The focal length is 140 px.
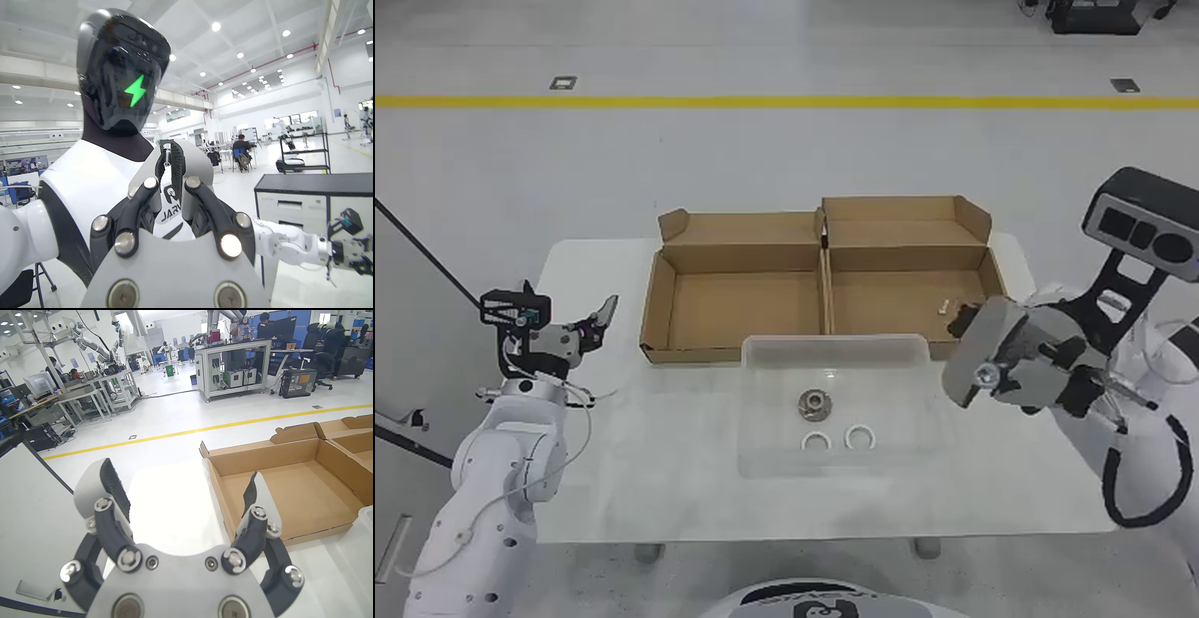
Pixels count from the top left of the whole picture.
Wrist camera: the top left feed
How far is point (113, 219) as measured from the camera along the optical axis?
74 millimetres

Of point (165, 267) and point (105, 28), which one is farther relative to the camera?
point (105, 28)

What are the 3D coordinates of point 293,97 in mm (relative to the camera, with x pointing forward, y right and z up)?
(5133, 4379, 1993)

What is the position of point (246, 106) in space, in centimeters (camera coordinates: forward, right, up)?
(634.1, 306.6, 191.9)

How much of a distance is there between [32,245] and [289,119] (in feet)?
22.370

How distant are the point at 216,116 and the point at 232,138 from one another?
1603mm

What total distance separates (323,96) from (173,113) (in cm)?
578.5

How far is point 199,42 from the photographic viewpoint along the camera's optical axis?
3.913 m

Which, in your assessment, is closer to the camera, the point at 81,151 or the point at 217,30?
the point at 81,151

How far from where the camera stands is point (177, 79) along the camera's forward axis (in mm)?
5523

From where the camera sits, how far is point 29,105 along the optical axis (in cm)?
437.2

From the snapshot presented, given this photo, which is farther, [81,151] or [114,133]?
[114,133]

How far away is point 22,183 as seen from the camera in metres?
3.416

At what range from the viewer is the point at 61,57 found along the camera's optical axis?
3.347 metres

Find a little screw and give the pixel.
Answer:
[166,151]

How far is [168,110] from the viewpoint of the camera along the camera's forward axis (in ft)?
21.200

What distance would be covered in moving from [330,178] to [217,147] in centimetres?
500.0

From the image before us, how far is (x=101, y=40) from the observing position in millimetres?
205
